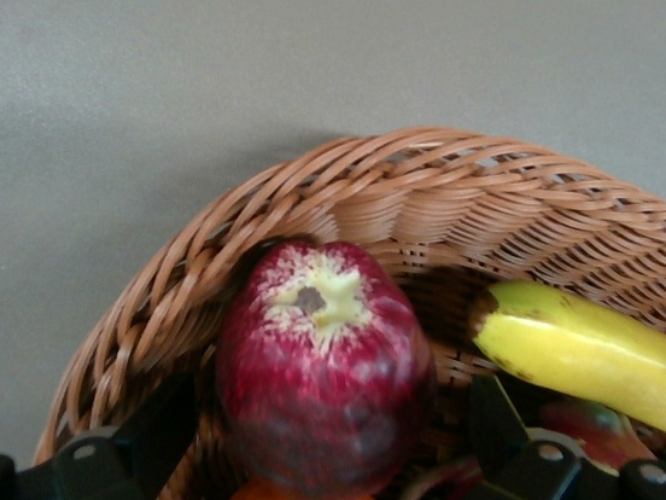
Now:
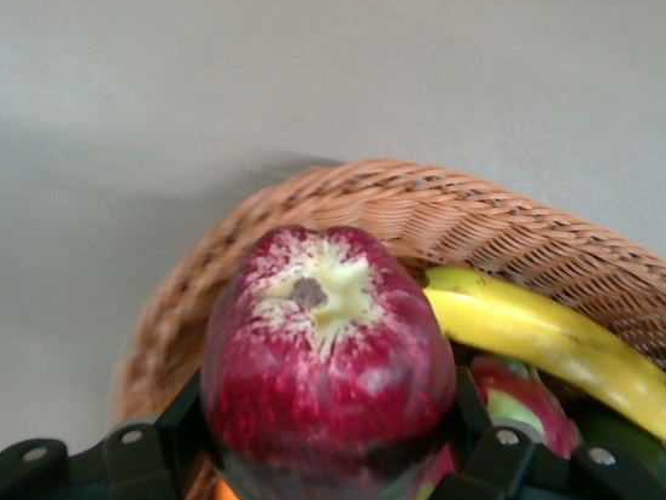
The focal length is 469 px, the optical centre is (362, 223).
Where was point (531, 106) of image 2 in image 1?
[603, 75]
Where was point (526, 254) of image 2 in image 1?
[616, 264]
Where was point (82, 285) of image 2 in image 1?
[16, 303]
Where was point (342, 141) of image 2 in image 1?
[366, 114]
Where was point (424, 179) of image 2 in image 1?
[494, 159]
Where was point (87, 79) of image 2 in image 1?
[19, 19]
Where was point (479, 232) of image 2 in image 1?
[560, 234]
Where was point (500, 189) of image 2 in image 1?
[598, 173]
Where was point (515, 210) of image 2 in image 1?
[617, 205]
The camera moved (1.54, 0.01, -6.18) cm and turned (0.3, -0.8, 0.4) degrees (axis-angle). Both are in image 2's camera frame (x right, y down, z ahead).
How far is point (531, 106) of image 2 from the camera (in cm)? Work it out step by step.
Match in image 1: (603, 75)
Lens distortion: small
With the camera's turn undone = (603, 75) rotated by (-0.3, 0.8, -0.4) degrees = (610, 75)
Shift in x = 610 - 531 = 79 px
Pixels from centre = 610 - 362 = 248 px
Depth = (focal length * move right - pixels from centre * move ahead) / shift = (469 * 1.54 - 248 * (-6.18)) / 79 = (722.26 - (-1532.64)) / 79 = 2254.9 / 79 = 28.5 cm
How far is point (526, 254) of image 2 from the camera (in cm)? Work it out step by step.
Match in image 1: (616, 264)
Lens distortion: small
With the camera's turn undone = (616, 264) rotated by (-0.3, 0.8, -0.4) degrees = (625, 265)
Shift in x = 625 - 526 = 99 px
Pixels from centre = 625 - 362 = 263 px
Depth = (focal length * move right - pixels from centre * move ahead) / shift = (469 * 1.54 - 263 * (-6.18)) / 99 = (722.26 - (-1625.34)) / 99 = 2347.6 / 99 = 23.7 cm
